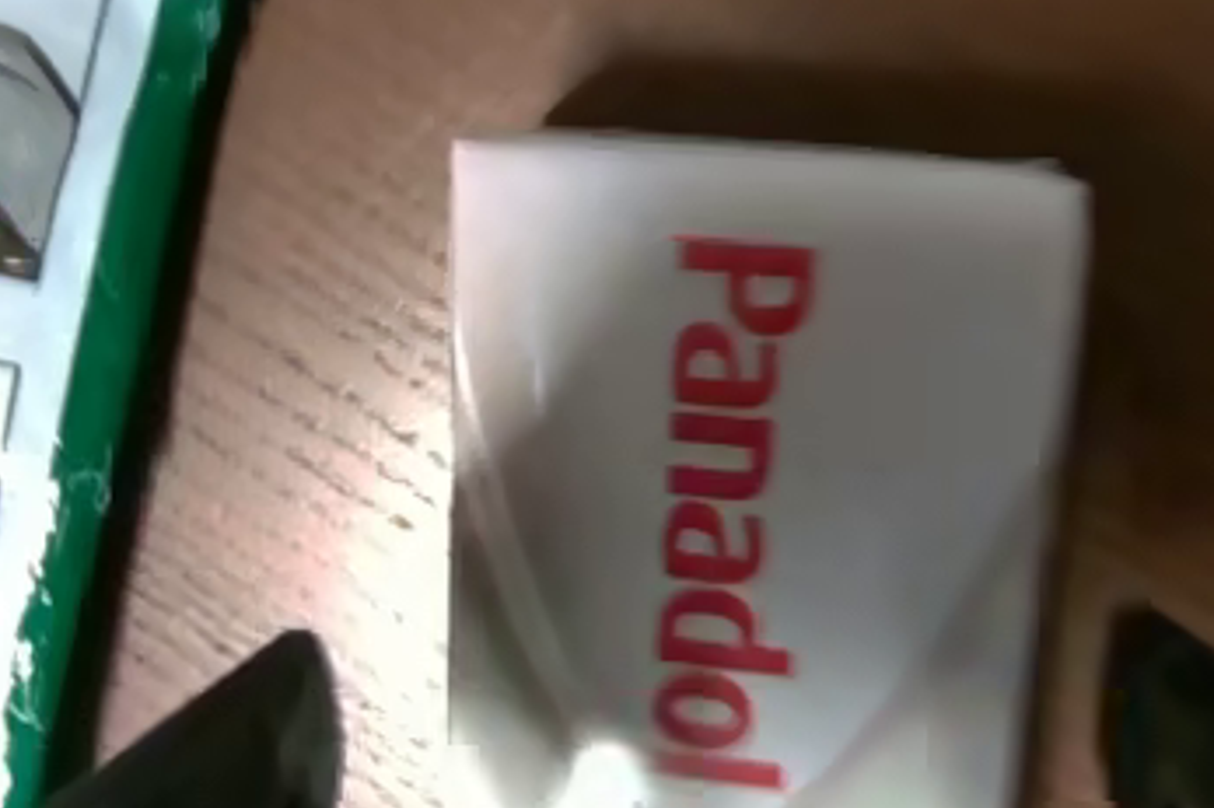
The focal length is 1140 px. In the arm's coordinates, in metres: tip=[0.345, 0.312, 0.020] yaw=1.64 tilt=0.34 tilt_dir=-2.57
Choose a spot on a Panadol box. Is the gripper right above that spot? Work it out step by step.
Panadol box: pixel (774, 554)
Where the gripper would land: (690, 723)
Offset right in the picture ≈ 0.007 m
Offset up in the picture ≈ 0.016 m
Picture right, in the arm's axes = (cos(yaw), sin(yaw)) = (cos(1.64), sin(1.64)) = (-0.069, 0.998)
Picture up, in the arm's axes = (-sin(yaw), cos(yaw)) = (-0.998, -0.069)
Move = offset right × picture right + offset up × picture up = 0.007 × (-0.069, 0.998) + 0.016 × (-0.998, -0.069) = (-0.016, 0.006) m
Target = tip + move = (0.345, 0.312) + (-0.016, 0.006) = (0.329, 0.318) m
Distance to move = √((-0.016)² + 0.006²) = 0.017 m
Lined up (within 0.02 m)? 0.017 < 0.02, so yes
